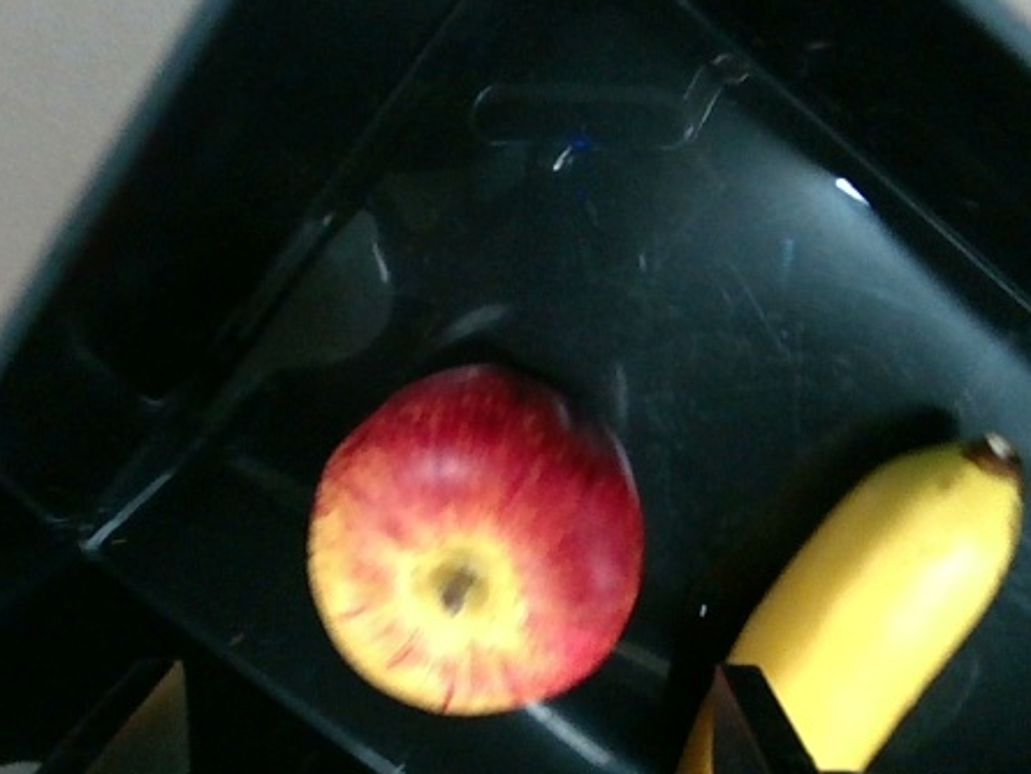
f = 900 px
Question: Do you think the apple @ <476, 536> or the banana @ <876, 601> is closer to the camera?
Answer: the apple

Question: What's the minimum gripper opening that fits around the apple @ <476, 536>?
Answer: 7.3 cm

